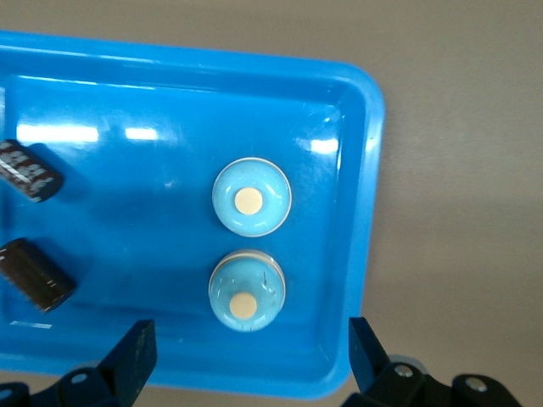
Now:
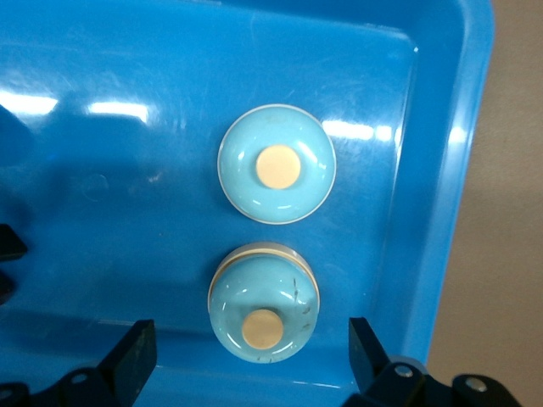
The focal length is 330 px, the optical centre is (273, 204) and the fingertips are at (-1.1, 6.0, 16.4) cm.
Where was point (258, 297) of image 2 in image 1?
[240, 285]
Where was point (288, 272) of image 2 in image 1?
[260, 268]
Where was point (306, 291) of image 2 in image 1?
[272, 280]
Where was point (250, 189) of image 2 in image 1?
[232, 215]
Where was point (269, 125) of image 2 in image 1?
[243, 173]
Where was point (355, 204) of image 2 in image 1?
[308, 221]
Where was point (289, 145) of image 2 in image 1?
[255, 186]
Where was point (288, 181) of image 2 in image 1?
[255, 209]
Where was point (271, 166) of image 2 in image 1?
[244, 200]
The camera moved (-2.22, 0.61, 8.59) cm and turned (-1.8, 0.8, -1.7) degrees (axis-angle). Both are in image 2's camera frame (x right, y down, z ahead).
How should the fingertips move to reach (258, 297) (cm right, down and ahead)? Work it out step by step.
In image 1: (240, 285)
Lens distortion: small
With the camera's turn undone = (240, 285) rotated by (1.8, -0.8, 1.7) degrees = (233, 273)
Disparity in x = 233 - 258 = -25 px
Pixels from centre = 233 - 273 = -40 px
Depth = (focal length × move right - pixels from centre × move ahead) / disparity = (330 × (-2.22) - (-40) × 8.59) / (-25) = (-732.6 - (-343.6)) / (-25) = -389 / (-25) = 15.6 cm
Right of the camera = (x - centre x) × depth / focal length = (258 - 273) × 15.6 / 330 = -0.7 cm
Down from the camera = (y - centre y) × depth / focal length = (297 - 204) × 15.6 / 330 = 4.4 cm
From the fingertips = (right, down, depth) - fingertips = (-0.7, 4.4, 15.6) - (-1.1, 6.0, 16.4) = (0.4, -1.6, -0.8) cm
Between the fingers? maybe
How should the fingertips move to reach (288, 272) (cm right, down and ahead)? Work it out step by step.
In image 1: (260, 268)
Lens distortion: small
With the camera's turn undone = (260, 268) rotated by (1.8, -0.8, 1.7) degrees = (254, 257)
Disparity in x = 254 - 288 = -34 px
Pixels from centre = 254 - 273 = -19 px
Depth = (focal length × move right - pixels from centre × move ahead) / disparity = (330 × (-2.22) - (-19) × 8.59) / (-34) = (-732.6 - (-163.21)) / (-34) = -569.39 / (-34) = 16.7 cm
Right of the camera = (x - centre x) × depth / focal length = (288 - 273) × 16.7 / 330 = 0.8 cm
Down from the camera = (y - centre y) × depth / focal length = (272 - 204) × 16.7 / 330 = 3.4 cm
From the fingertips = (right, down, depth) - fingertips = (0.8, 3.4, 16.7) - (-1.1, 6.0, 16.4) = (1.9, -2.6, 0.3) cm
Between the fingers? no
